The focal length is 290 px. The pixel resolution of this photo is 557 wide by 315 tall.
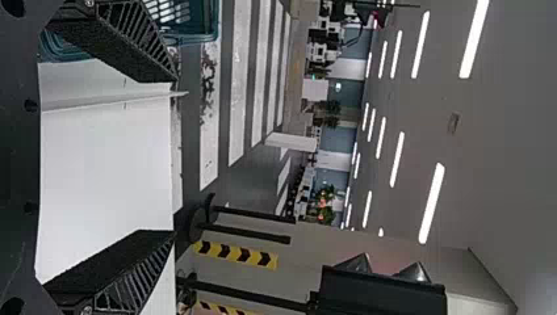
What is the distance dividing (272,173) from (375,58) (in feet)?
23.614

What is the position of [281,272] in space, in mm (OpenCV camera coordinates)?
(27, 1022, 2496)

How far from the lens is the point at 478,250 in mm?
2755

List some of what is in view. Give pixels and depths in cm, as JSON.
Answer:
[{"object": "crate", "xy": [191, 20], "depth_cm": 43.4}]

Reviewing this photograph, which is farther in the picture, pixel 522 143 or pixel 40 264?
pixel 522 143

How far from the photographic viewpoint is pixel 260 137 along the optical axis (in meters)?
4.694

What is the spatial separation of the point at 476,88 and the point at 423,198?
1.848 m

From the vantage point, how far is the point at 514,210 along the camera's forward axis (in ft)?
7.731

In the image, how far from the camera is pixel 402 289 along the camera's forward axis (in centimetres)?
164.3

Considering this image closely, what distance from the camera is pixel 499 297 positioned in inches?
89.21

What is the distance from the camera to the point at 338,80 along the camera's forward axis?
11585mm

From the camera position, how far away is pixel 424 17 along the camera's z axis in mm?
5571

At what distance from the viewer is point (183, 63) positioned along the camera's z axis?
2.053 m

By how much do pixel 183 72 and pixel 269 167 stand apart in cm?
388.9

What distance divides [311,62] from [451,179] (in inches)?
269.98

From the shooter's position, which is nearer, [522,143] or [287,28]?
[522,143]

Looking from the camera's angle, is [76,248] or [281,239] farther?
[281,239]

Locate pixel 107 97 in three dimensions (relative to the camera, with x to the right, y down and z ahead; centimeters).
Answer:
(-27.0, -9.2, 44.5)
